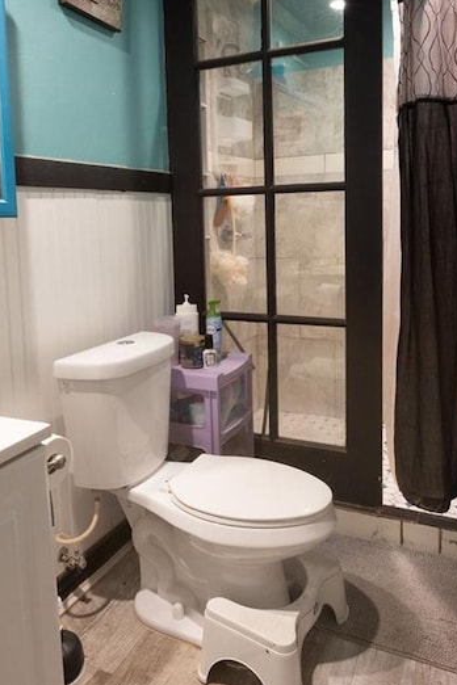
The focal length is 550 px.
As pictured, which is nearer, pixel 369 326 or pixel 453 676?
pixel 453 676

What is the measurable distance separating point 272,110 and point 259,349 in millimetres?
903

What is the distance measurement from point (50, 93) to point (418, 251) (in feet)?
4.17

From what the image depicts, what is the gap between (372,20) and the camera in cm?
169

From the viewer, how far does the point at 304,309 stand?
204cm

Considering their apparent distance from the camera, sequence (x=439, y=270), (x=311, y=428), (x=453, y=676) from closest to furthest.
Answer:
(x=453, y=676)
(x=439, y=270)
(x=311, y=428)

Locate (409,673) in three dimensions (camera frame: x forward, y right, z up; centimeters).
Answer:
(152, 46, -83)

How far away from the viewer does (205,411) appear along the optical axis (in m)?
1.87

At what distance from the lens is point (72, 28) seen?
5.05ft

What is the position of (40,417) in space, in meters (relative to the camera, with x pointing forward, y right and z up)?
(1.61, -0.54, -0.21)

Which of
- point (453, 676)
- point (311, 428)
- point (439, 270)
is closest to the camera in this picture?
point (453, 676)

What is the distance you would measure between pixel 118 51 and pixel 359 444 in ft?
5.28

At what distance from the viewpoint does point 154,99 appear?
6.37 feet

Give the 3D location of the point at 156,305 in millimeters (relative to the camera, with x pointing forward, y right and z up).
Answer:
(2088, -275, 155)

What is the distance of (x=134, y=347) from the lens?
163 centimetres

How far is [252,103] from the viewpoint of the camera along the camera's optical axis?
1.95 metres

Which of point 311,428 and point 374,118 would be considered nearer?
point 374,118

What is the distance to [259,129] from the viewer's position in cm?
196

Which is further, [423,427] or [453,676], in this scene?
[423,427]

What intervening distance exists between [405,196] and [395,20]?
60 centimetres

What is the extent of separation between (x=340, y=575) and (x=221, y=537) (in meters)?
0.47

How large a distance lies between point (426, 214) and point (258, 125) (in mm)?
691

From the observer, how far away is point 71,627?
168 cm
